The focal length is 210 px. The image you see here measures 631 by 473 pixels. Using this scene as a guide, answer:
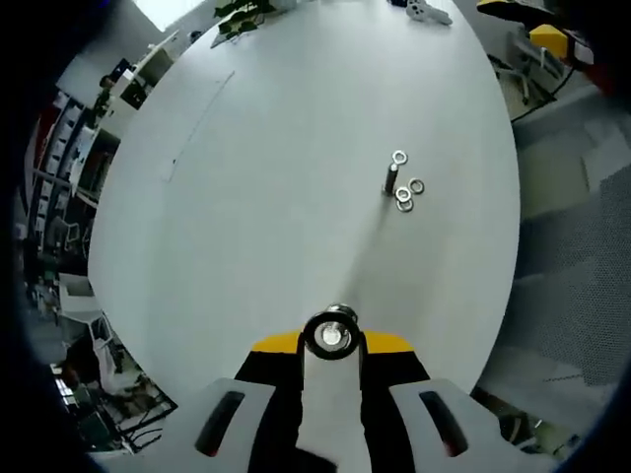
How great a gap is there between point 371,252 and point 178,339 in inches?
13.60

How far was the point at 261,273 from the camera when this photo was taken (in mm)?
248

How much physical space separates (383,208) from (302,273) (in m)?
0.120

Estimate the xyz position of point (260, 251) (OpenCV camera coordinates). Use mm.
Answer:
(-86, 14, 251)

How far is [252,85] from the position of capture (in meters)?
0.305

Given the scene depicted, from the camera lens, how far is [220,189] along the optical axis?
10.89 inches

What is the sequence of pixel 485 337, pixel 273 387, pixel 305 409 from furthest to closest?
pixel 305 409 > pixel 485 337 > pixel 273 387

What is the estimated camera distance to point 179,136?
0.325 metres

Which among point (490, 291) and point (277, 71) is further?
point (277, 71)

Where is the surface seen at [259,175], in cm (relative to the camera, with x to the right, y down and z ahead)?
(-9.6, -8.9, 26.7)

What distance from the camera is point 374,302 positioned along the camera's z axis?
221 millimetres

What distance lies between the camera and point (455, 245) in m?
0.213

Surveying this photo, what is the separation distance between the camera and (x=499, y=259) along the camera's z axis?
0.199m

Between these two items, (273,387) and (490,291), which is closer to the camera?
(273,387)

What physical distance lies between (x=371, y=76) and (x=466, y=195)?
0.246 m

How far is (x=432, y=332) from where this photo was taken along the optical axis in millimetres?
204

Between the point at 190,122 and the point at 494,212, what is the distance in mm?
573

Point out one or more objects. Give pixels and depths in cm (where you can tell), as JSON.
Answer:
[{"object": "round metal washer", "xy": [330, 334]}, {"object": "white table", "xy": [255, 197], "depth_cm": 26.3}, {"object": "short metal stud", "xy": [390, 177], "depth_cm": 19.1}]
